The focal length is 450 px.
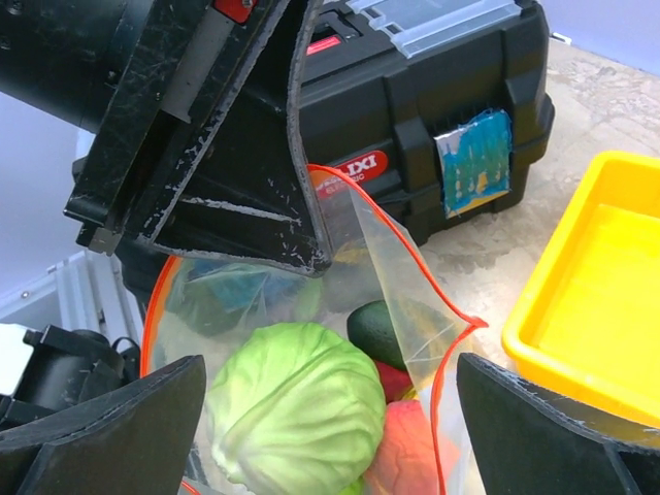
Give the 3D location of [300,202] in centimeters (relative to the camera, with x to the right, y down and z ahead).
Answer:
(-1.1, -1.7, 16.8)

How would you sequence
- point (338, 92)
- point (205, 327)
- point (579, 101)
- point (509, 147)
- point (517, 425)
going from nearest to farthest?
point (517, 425), point (205, 327), point (338, 92), point (509, 147), point (579, 101)

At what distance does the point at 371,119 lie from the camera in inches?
13.87

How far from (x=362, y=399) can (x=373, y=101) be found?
224 mm

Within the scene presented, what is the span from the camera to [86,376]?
0.312 metres

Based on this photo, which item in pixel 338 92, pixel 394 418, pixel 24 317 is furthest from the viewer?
pixel 24 317

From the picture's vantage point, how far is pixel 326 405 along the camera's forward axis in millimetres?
217

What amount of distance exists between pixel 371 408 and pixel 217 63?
0.182 meters

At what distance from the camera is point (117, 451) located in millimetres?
84

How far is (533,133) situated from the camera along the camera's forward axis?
15.26 inches

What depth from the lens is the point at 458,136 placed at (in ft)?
1.214

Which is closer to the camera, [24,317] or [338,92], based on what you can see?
[338,92]

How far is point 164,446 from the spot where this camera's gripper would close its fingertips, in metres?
0.056

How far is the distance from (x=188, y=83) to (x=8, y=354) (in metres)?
0.270

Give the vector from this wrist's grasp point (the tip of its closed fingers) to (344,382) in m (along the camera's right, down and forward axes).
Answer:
(0.008, 0.030, 0.079)

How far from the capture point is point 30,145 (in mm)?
493

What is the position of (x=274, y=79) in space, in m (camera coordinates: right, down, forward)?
(-0.016, -0.050, 0.133)

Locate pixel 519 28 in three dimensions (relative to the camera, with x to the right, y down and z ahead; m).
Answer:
(0.147, -0.170, 0.346)

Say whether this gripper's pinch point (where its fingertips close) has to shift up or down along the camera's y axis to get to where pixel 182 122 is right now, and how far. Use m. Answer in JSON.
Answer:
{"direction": "up", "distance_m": 0.072}

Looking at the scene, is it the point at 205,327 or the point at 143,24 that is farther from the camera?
the point at 205,327

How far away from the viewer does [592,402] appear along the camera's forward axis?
1.024ft

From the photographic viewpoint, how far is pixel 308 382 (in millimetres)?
219

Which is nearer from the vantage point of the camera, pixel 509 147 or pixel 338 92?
pixel 338 92

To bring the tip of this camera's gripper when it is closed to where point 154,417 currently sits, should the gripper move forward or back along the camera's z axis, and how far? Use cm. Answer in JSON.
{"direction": "back", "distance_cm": 4.5}

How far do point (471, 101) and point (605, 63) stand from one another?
39.9 centimetres

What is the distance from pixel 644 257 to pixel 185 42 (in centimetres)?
45.5

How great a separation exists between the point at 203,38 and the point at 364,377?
18.0 centimetres
